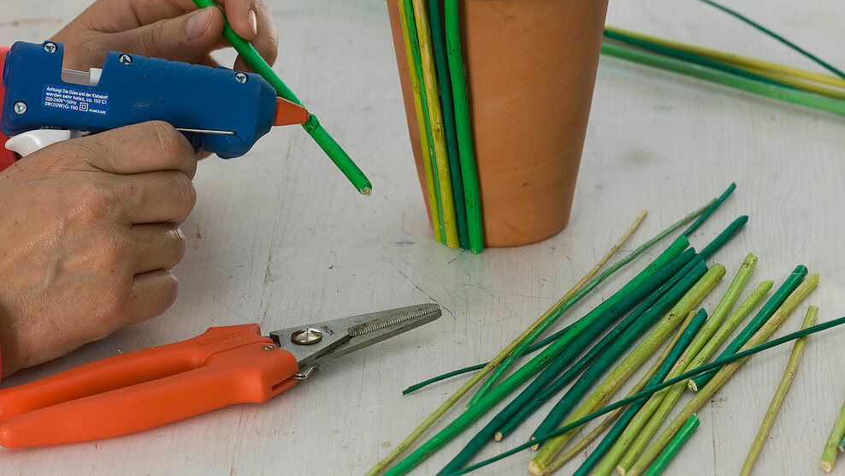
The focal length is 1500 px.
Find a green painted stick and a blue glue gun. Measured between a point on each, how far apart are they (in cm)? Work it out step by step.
Green painted stick: at (405, 26), depth ~ 63.1 cm
Blue glue gun: at (135, 100), depth ~ 62.2 cm
Difference across the image ~ 11.7 cm
Depth difference = 63.1 - 62.2 = 0.9 cm
Straight-line distance = sqrt(difference across the image**2 + depth difference**2) = sqrt(11.7**2 + 0.9**2) = 11.7 cm
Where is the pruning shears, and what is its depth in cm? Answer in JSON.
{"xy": [180, 379], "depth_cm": 58.0}
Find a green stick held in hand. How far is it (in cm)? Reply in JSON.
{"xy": [258, 62], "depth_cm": 67.8}
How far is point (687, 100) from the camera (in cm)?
79.4
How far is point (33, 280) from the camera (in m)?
0.604
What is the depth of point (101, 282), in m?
0.608
